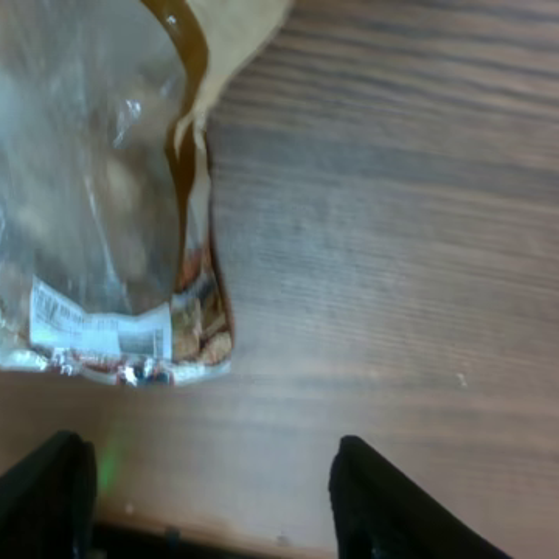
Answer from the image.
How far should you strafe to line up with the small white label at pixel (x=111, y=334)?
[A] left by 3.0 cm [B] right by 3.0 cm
[A]

